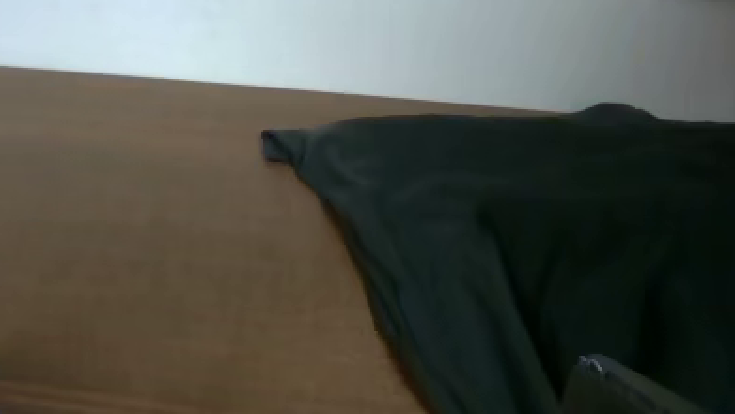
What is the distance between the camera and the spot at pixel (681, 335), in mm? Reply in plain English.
The camera is separated from the spot at pixel (681, 335) by 358mm.
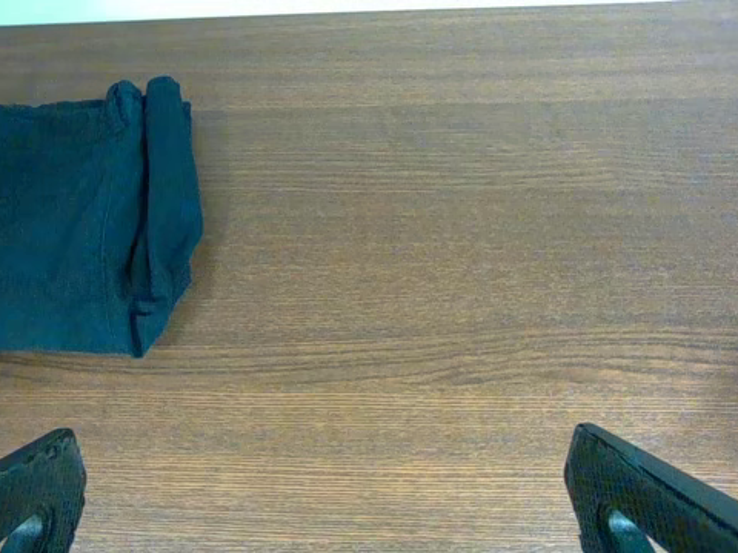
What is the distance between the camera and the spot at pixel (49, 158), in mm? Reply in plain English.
The camera is separated from the spot at pixel (49, 158) by 413mm.
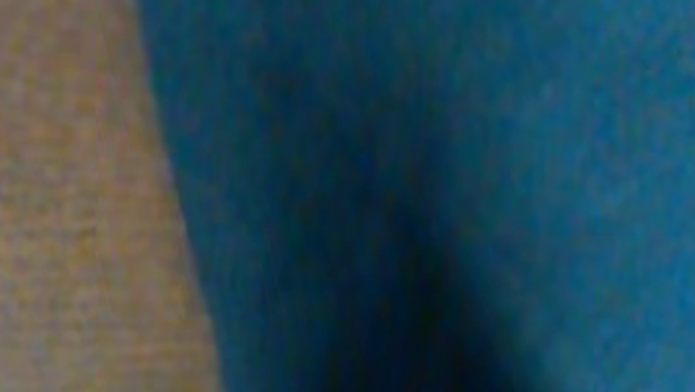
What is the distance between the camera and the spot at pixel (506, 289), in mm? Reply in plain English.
The camera is separated from the spot at pixel (506, 289) by 101mm.
